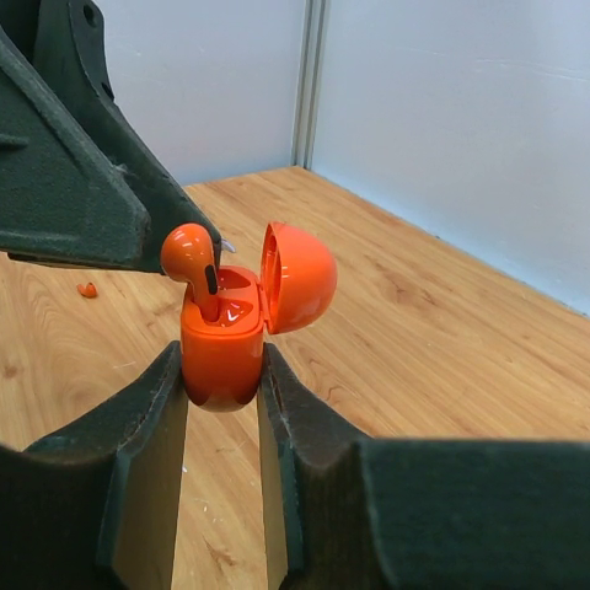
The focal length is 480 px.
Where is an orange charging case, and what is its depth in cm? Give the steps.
Pixel: (293, 289)
Endpoints: (185, 385), (309, 235)
Apparent span = sqrt((309 - 185)^2 + (385 - 235)^2) = 195 px
Physical span: about 4.7 cm
Distance from the camera = focal length * physical span / apparent span = 480 * 4.7 / 195 = 11.6 cm
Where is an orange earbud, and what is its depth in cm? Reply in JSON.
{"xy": [187, 251], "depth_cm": 10.4}
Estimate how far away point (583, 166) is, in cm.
54.0
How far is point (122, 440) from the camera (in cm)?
7.6
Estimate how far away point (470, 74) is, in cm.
62.5
